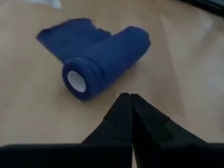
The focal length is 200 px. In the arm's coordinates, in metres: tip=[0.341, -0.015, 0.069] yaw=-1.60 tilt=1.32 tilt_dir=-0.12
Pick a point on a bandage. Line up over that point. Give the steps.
Bandage: pixel (99, 61)
Spot straight below the gripper: (94, 166)
Error right in the image ≈ -0.015 m (as if seen from straight overhead; perspective puts the point's pixel right of the landing spot)
Error up in the image ≈ 0.076 m
Image right, in the arm's axes = (cos(yaw), sin(yaw)) = (cos(-1.60), sin(-1.60)) = (-0.029, -1.000)
Image up, in the arm's axes = (-sin(yaw), cos(yaw)) = (1.000, -0.029)
Move = error right × image right + error up × image up = -0.015 × (-0.029, -1.000) + 0.076 × (1.000, -0.029) = (0.076, 0.013) m
Target = tip + move = (0.341, -0.015) + (0.076, 0.013) = (0.417, -0.002) m
Distance to move = √(0.076² + 0.013²) = 0.077 m
Already lined up (within 0.02 m)? 0.077 ≥ 0.02, so no
